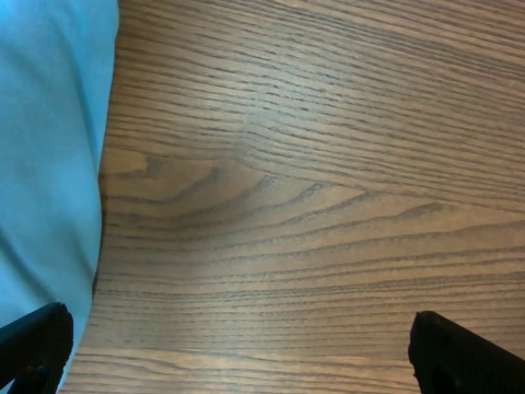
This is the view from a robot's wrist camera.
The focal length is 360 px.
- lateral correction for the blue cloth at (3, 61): Left 11 cm.
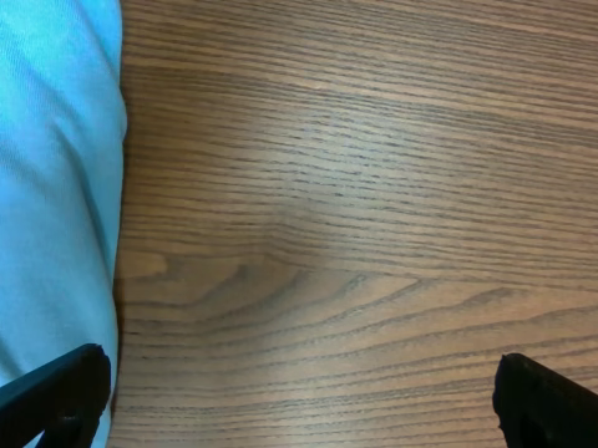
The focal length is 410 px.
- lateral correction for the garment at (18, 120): Left 12 cm.
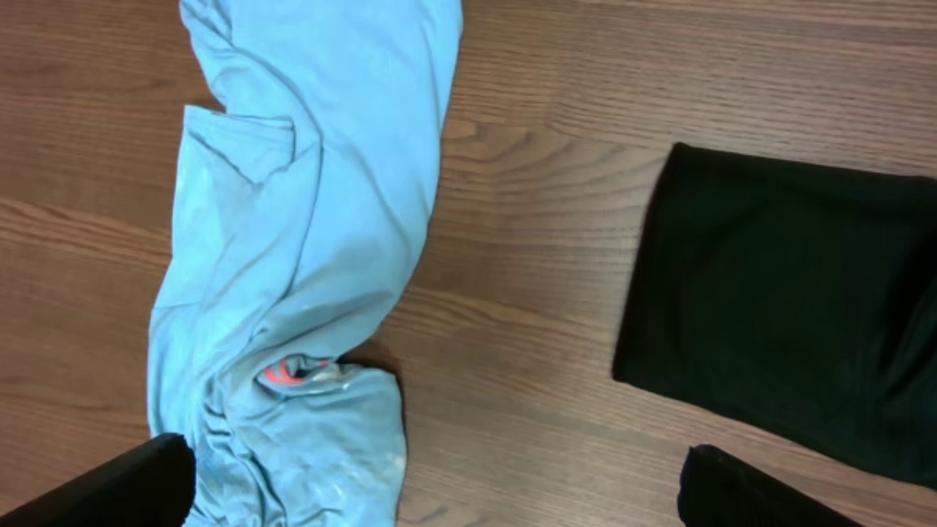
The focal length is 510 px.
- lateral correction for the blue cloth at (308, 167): Left 10 cm.
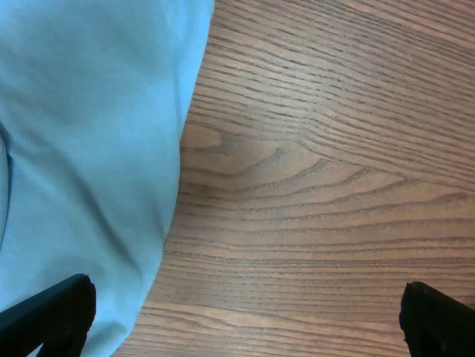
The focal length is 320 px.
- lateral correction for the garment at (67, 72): Left 9 cm.
